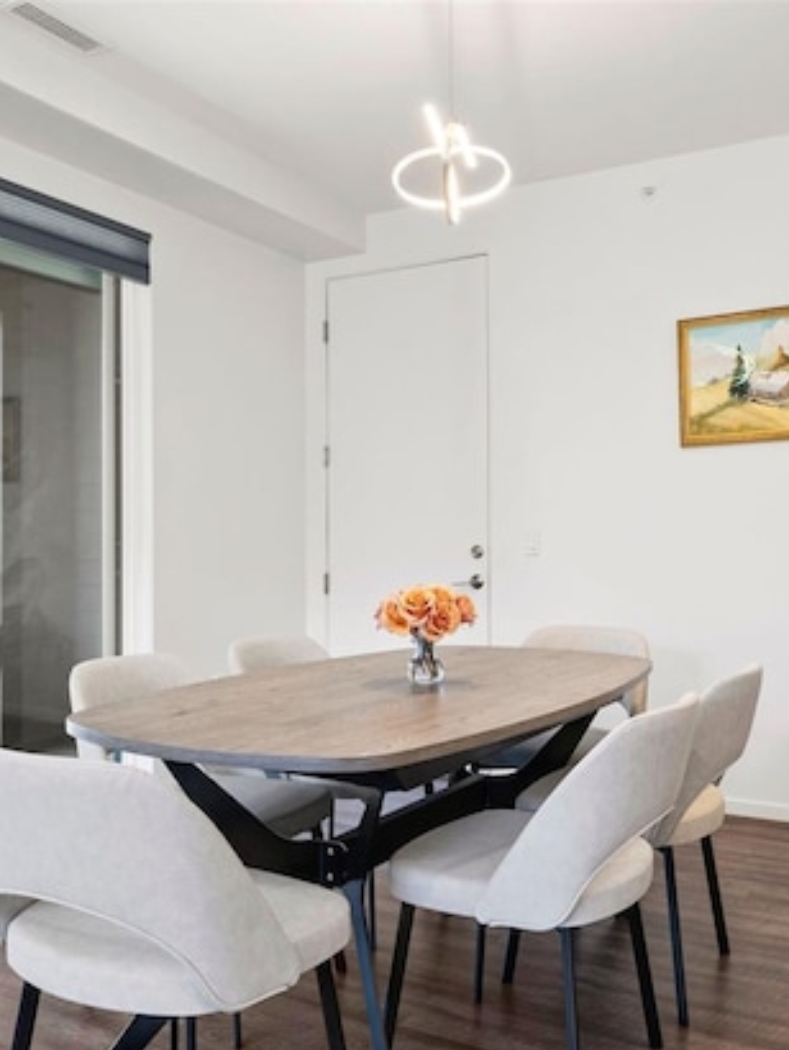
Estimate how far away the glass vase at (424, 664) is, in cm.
256.4
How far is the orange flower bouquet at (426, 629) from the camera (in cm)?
253.1
